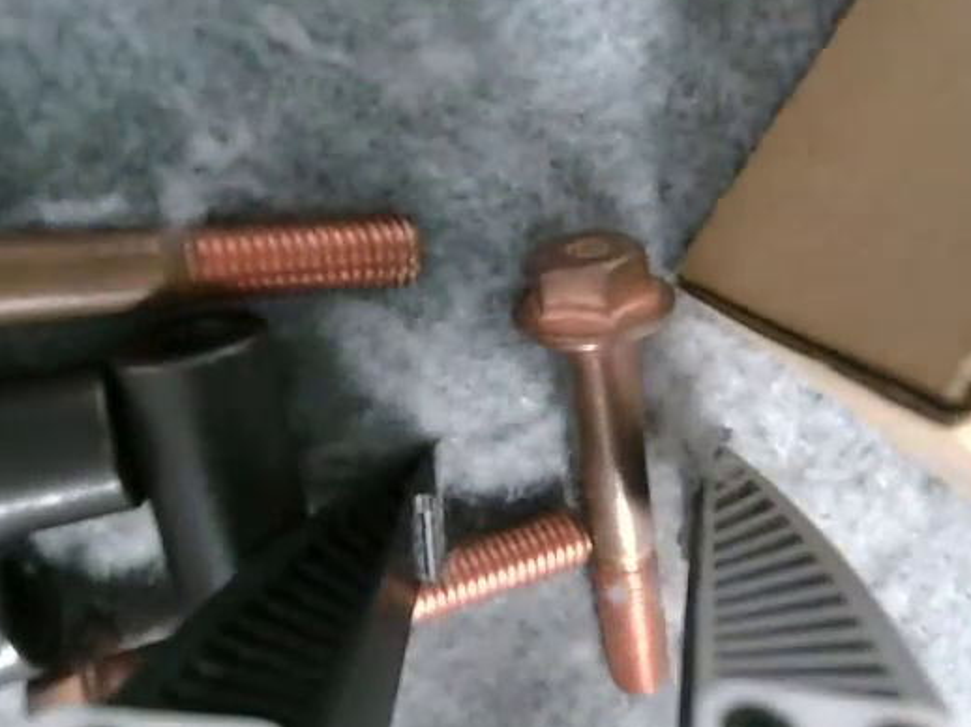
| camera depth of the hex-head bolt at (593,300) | 10.1 centimeters. |
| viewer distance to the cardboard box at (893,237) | 8.7 centimeters. |
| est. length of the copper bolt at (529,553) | 2.4 centimeters. |
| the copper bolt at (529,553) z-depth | 11.6 centimeters. |
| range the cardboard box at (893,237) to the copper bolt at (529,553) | 6.0 centimeters. |
